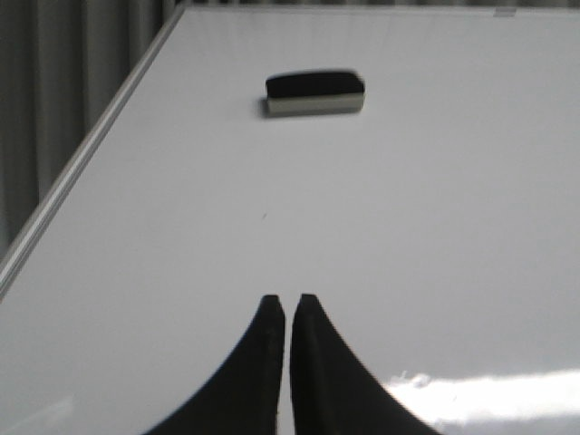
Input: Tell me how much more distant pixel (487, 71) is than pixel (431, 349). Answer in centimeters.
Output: 27.4
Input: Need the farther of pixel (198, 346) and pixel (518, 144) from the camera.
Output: pixel (518, 144)
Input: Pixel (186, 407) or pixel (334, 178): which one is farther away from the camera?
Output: pixel (334, 178)
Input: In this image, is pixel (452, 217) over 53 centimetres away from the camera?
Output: no
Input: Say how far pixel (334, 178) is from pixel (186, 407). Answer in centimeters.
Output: 34.8
